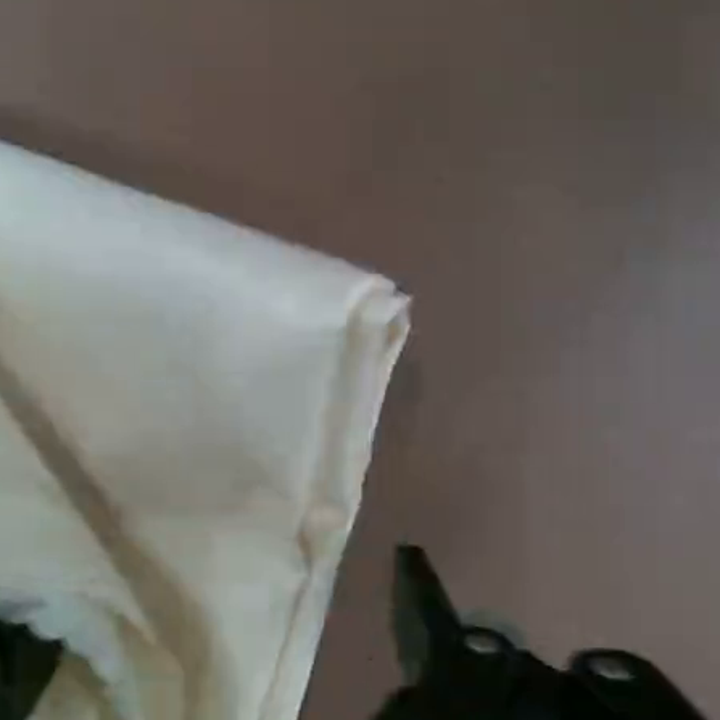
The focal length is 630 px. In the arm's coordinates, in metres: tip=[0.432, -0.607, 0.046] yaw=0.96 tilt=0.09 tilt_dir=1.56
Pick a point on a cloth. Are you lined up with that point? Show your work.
Cloth: pixel (66, 403)
Going straight down, the gripper lands at: (238, 562)
Offset right in the picture ~ -0.040 m
Offset up in the picture ~ 0.042 m
Picture right, in the arm's axes = (cos(yaw), sin(yaw)) = (cos(0.96), sin(0.96)) = (0.574, 0.819)
Picture up, in the arm's axes = (-sin(yaw), cos(yaw)) = (-0.819, 0.574)
Move = offset right * picture right + offset up * picture up = -0.040 * (0.574, 0.819) + 0.042 * (-0.819, 0.574) = (-0.057, -0.009) m
Goal = tip + move = (0.432, -0.607) + (-0.057, -0.009) = (0.375, -0.616) m
Length of the move = sqrt((-0.057)**2 + (-0.009)**2) = 0.058 m
Lined up (within 0.02 m)? 0.058 >= 0.02, so no
